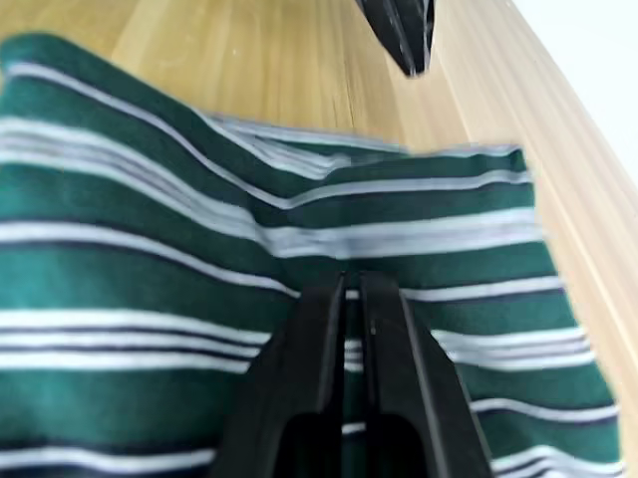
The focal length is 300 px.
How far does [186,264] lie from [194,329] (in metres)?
0.020

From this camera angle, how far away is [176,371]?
82 millimetres

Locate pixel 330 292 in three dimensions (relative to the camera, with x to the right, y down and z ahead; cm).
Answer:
(0.1, 1.0, 8.1)

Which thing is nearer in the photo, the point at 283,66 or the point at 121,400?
the point at 121,400

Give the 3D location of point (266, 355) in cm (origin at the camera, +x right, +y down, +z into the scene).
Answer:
(-1.3, 2.1, 6.5)

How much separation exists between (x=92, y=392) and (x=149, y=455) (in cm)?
2.1

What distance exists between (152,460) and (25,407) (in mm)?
32

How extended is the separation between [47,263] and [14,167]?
30mm

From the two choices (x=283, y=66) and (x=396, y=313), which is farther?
(x=283, y=66)

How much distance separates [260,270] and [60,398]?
58mm

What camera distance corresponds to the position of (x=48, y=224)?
80 millimetres

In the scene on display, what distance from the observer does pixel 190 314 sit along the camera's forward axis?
9.0 centimetres

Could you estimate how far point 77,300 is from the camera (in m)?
0.078

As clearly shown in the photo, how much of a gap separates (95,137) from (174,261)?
4.6 centimetres

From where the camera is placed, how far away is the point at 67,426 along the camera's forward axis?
71 mm

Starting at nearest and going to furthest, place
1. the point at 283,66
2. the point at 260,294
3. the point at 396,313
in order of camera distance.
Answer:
the point at 396,313, the point at 260,294, the point at 283,66

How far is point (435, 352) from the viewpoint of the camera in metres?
0.063

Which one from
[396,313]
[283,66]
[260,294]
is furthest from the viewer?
[283,66]

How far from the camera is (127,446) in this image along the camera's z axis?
0.073 metres

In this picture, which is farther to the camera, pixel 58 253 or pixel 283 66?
pixel 283 66

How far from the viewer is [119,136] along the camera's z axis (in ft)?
0.315

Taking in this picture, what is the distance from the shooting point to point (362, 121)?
0.187 m

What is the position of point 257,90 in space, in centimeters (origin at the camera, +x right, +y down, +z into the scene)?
(-3.9, -9.2, 16.7)
